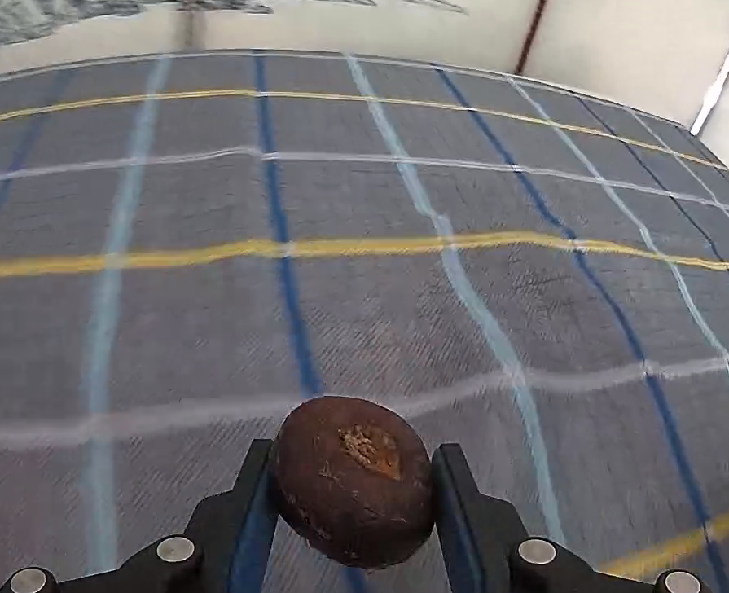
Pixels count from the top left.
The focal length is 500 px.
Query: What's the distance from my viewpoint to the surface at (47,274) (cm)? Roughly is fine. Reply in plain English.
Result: The distance from the camera to the surface at (47,274) is 25 cm.
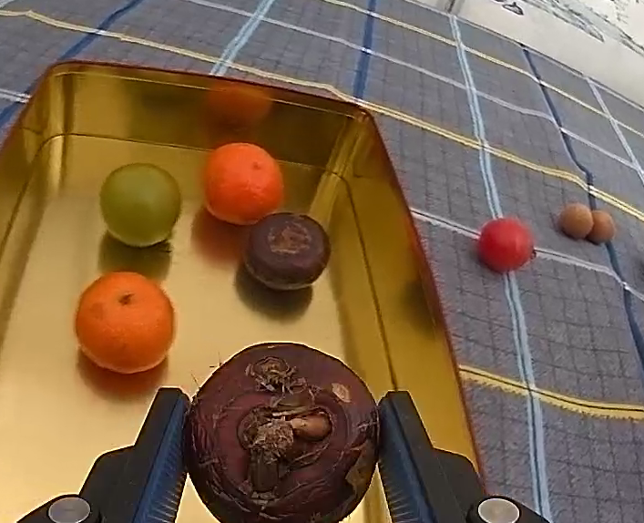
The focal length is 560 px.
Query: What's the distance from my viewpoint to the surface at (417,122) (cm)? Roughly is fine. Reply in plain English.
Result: The distance from the camera to the surface at (417,122) is 42 cm.
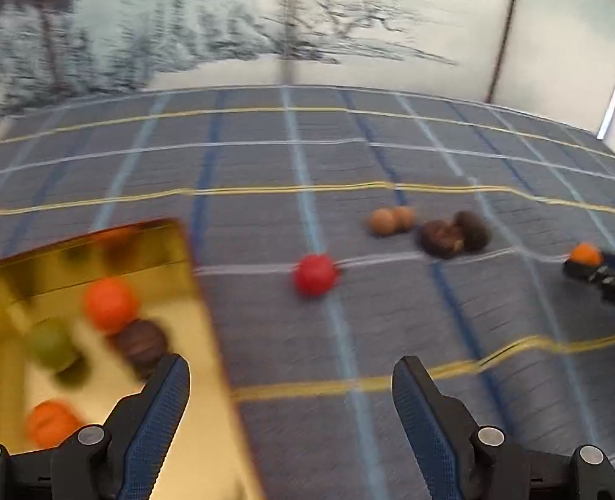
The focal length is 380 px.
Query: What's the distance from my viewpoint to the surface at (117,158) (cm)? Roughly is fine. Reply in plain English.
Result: The distance from the camera to the surface at (117,158) is 42 cm.
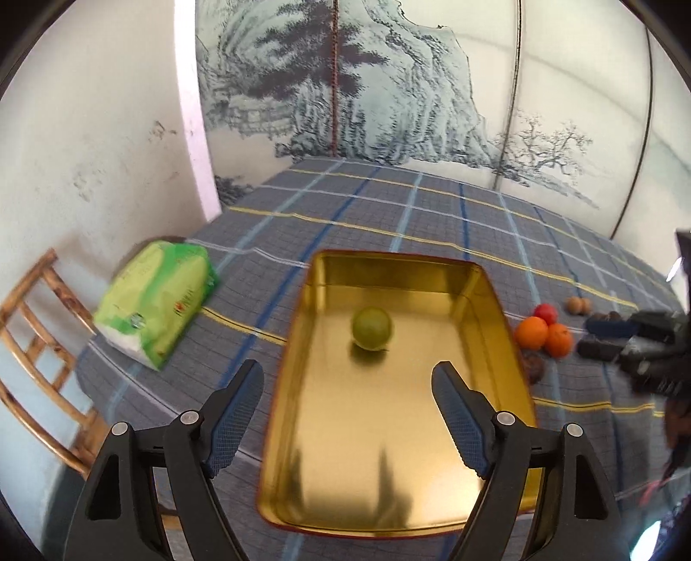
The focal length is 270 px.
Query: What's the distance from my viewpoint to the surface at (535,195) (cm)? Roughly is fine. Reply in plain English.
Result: The distance from the camera to the surface at (535,195) is 62 cm.
